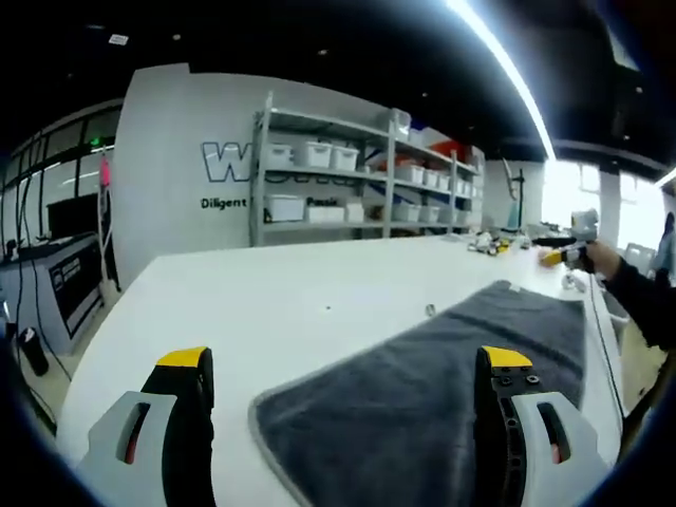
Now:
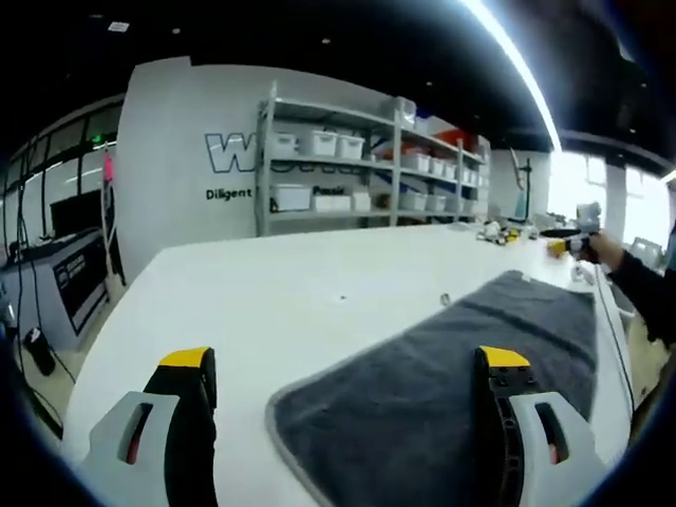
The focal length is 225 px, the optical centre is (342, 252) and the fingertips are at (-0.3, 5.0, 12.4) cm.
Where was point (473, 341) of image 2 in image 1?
[457, 350]
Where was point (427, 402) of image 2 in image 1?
[404, 409]
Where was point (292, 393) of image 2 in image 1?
[274, 396]
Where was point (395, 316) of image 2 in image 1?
[379, 326]
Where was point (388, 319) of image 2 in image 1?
[371, 329]
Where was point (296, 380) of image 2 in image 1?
[278, 385]
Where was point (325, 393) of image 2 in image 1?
[305, 397]
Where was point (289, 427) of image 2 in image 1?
[271, 427]
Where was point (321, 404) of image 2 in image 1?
[300, 406]
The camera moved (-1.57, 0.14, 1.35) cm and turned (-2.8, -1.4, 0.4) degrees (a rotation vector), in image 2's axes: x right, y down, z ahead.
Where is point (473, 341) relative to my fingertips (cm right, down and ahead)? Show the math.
Match in image 1: (457, 350)
Lens distortion: too large to triangulate
Estimated depth ≈ 26.8 cm
Right of the camera ≈ 19.2 cm
Down from the camera ≈ 13.0 cm
From the fingertips = (right, down, depth) - fingertips = (19.2, 13.0, 26.8) - (-0.3, 5.0, 12.4) = (19.5, 8.0, 14.4) cm
Between the fingers? no
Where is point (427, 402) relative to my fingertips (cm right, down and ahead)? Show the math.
Match in image 1: (404, 409)
Lens distortion: too large to triangulate
Estimated depth ≈ 17.8 cm
Right of the camera ≈ 8.6 cm
Down from the camera ≈ 15.2 cm
From the fingertips = (right, down, depth) - fingertips = (8.6, 15.2, 17.8) - (-0.3, 5.0, 12.4) = (8.9, 10.2, 5.4) cm
Between the fingers? no
